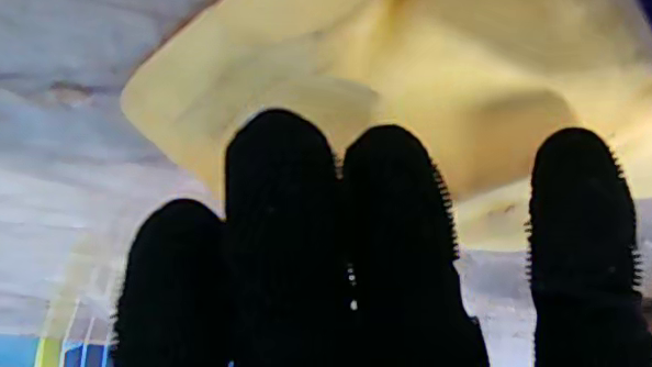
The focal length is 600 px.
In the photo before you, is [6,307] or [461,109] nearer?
[461,109]

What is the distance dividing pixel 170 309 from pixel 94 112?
53 mm

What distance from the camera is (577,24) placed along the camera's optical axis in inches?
3.77

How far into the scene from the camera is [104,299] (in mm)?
288

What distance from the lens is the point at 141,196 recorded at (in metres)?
0.177

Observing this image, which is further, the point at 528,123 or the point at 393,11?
the point at 528,123

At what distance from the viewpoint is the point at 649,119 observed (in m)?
0.117

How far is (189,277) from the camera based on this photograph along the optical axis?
10.6cm

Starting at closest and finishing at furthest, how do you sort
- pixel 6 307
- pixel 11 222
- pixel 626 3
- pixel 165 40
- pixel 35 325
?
pixel 626 3 < pixel 165 40 < pixel 11 222 < pixel 6 307 < pixel 35 325

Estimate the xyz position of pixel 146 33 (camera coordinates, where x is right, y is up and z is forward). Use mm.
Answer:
(-30, 25, 112)

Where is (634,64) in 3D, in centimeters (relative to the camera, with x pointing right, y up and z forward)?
(5.6, 2.2, 10.2)

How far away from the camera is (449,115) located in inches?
4.78

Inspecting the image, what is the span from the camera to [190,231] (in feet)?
0.356

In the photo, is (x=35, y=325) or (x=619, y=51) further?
(x=35, y=325)

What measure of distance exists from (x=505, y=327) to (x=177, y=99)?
237 mm

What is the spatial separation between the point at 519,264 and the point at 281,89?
130 mm

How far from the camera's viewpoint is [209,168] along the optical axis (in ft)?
0.485

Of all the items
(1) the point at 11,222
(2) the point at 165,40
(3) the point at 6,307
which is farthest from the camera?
(3) the point at 6,307

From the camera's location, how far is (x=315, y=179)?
0.096 metres

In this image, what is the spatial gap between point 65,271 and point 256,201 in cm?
18.1

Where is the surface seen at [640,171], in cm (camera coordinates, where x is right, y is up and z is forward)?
(7.8, 0.3, 13.8)

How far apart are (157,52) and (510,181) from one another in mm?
76
